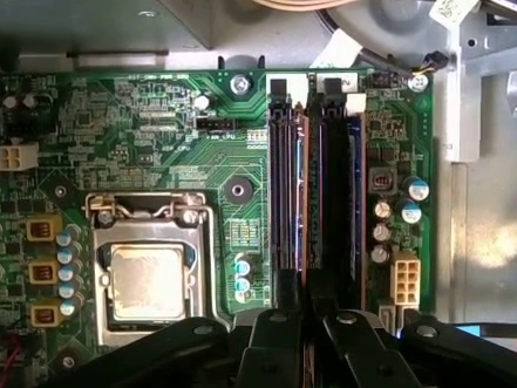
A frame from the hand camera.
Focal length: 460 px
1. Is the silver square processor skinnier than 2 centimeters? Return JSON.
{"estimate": false}
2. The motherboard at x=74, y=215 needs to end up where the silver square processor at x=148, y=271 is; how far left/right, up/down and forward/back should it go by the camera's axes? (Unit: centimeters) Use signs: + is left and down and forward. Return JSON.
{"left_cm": -3.2, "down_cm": 2.3, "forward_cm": -0.4}
